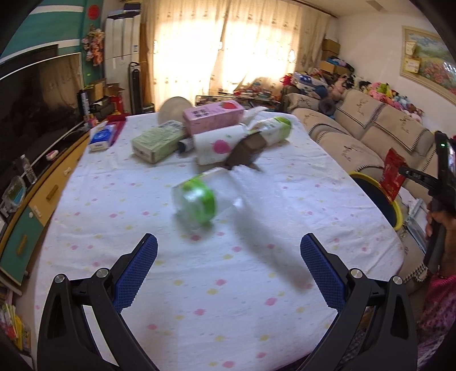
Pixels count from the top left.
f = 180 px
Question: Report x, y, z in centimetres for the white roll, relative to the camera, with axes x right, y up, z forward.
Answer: (-1.9, 6.6, 27.1)

